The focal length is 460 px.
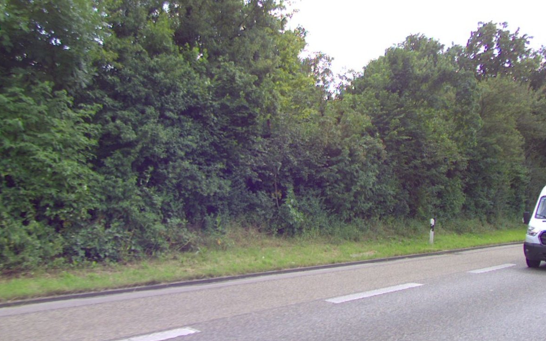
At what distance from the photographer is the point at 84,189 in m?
10.6

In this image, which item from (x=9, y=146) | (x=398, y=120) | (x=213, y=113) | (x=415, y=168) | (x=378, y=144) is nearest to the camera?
(x=9, y=146)

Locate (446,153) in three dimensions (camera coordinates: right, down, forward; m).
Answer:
(8.58, -0.76, 24.26)

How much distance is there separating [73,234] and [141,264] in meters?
1.68

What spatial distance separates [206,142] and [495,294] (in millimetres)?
8921

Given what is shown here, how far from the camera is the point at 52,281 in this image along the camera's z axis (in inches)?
297

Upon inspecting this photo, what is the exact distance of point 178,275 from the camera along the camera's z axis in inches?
364

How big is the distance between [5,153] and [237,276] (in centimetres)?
618

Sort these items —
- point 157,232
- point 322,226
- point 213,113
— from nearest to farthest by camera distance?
point 157,232, point 213,113, point 322,226

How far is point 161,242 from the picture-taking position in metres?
11.6

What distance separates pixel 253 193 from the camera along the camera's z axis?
18.3 meters

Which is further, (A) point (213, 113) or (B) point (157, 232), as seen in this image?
(A) point (213, 113)

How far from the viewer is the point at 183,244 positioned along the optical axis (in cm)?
1238

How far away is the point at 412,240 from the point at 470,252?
2182mm

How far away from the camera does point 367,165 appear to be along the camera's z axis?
20012mm

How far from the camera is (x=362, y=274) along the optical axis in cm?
1115

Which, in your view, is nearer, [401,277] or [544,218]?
[401,277]

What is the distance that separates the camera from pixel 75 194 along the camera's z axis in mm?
10477

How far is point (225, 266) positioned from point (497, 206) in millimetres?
26456

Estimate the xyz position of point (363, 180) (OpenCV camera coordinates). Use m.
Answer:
(3.69, 0.39, 19.51)

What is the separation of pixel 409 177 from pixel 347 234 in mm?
7065

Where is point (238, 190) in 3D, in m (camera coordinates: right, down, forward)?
(-1.16, 0.65, 15.55)
